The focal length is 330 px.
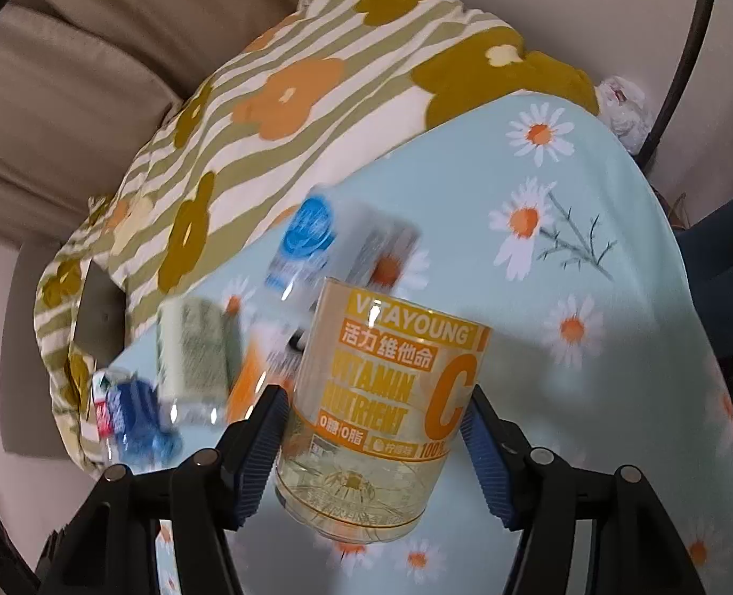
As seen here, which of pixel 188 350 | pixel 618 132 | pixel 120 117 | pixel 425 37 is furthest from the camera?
pixel 120 117

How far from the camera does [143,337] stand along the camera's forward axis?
14.24 inches

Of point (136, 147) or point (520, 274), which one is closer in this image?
point (520, 274)

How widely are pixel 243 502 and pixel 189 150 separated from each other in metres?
1.037

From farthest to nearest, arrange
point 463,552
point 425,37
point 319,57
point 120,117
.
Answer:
1. point 120,117
2. point 319,57
3. point 425,37
4. point 463,552

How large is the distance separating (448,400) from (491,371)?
108mm

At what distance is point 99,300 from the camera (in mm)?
718

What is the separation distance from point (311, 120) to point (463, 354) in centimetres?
65.4

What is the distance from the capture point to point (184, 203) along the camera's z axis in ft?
2.424

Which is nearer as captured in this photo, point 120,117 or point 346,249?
point 346,249

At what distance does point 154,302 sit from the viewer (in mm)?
707

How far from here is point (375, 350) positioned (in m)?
0.081

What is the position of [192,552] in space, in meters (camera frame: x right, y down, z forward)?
(-0.032, 0.046, 0.040)

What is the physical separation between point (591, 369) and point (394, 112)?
1.216 ft

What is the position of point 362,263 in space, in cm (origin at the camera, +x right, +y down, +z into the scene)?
(-0.2, -2.0, 19.4)

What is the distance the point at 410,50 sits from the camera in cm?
49.0

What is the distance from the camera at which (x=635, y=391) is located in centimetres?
13.5

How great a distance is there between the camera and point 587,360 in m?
0.154

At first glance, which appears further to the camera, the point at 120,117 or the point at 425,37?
the point at 120,117

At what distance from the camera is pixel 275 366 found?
180mm

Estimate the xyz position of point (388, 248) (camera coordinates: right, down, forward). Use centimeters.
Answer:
(1.5, -3.4, 22.8)

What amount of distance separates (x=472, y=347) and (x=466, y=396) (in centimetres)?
1.6

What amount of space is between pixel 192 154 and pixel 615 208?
0.980 m
